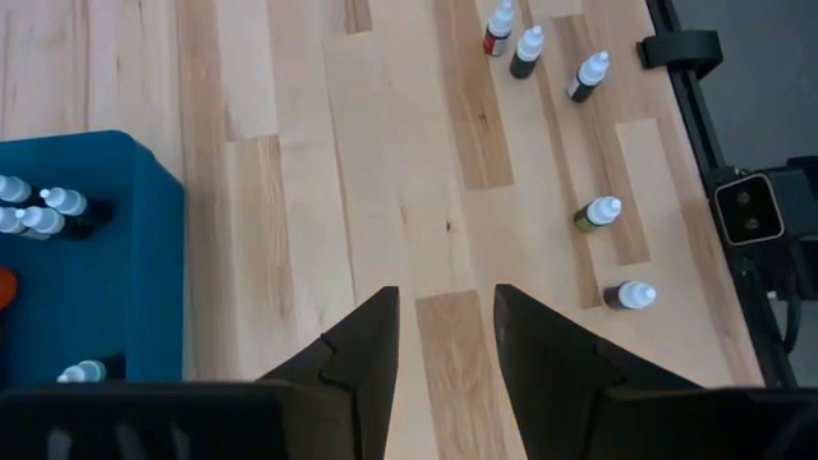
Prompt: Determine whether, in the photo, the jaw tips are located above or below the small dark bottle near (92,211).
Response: below

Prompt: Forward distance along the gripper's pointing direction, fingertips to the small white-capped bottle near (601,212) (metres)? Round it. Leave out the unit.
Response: 0.17

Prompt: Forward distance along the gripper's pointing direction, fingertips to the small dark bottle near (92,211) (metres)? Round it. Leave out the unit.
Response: 0.20

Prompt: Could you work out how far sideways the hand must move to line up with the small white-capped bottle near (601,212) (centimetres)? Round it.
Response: 12 right

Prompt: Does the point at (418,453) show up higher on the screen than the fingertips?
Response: no

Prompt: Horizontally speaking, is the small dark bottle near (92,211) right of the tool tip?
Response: no

